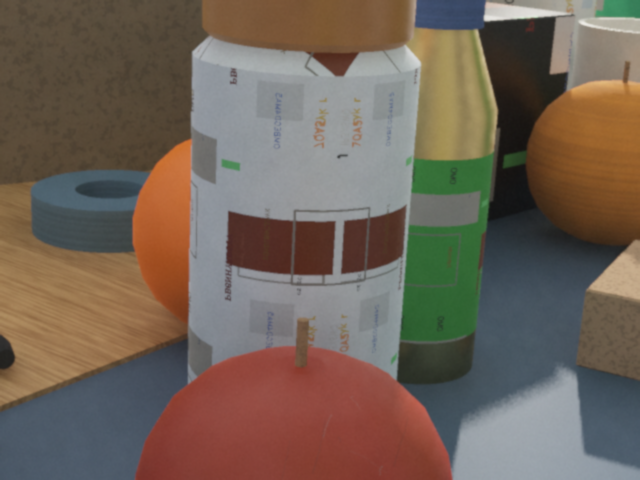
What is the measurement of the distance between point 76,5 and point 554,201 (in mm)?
262

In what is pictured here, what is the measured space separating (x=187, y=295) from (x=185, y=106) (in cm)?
26.8

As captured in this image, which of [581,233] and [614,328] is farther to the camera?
[581,233]

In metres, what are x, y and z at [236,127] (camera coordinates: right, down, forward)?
(-0.021, -0.028, 0.275)

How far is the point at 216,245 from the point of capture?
288mm

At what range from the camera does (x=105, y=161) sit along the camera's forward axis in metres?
0.606

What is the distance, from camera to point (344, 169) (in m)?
0.275

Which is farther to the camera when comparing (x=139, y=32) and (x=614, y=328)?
(x=139, y=32)

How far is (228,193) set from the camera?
28.1 centimetres

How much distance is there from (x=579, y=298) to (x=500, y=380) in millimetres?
97

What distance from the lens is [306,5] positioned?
26.4 cm

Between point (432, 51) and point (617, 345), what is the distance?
124 mm

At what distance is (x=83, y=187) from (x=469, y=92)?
0.231 meters

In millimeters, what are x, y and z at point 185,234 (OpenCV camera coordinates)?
(-44, -2, 365)

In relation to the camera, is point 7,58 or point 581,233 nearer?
point 581,233

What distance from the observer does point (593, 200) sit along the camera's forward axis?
0.504 meters

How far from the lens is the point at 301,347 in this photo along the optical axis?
229 millimetres

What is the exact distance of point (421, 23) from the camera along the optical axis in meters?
0.348

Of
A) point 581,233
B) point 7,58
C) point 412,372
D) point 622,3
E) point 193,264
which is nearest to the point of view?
point 193,264

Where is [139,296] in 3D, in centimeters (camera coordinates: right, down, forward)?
(-7.1, 2.2, 43.6)

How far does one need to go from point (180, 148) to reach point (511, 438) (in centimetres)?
14.9

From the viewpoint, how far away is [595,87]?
0.519 meters

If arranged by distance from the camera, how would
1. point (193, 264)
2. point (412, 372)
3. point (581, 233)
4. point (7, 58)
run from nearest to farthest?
point (193, 264) < point (412, 372) < point (581, 233) < point (7, 58)
